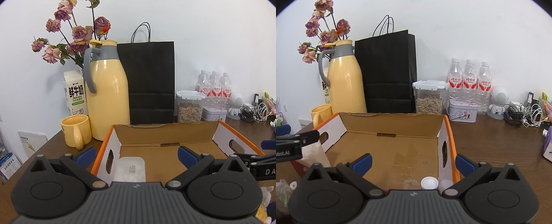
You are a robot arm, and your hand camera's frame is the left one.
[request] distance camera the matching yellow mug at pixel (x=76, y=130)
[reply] Approx. 325 mm.
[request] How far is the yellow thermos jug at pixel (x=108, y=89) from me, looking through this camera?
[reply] Approx. 353 mm.
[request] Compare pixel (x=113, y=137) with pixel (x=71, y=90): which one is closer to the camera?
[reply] Pixel (x=113, y=137).
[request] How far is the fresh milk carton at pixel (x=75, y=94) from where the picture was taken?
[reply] Approx. 445 mm.
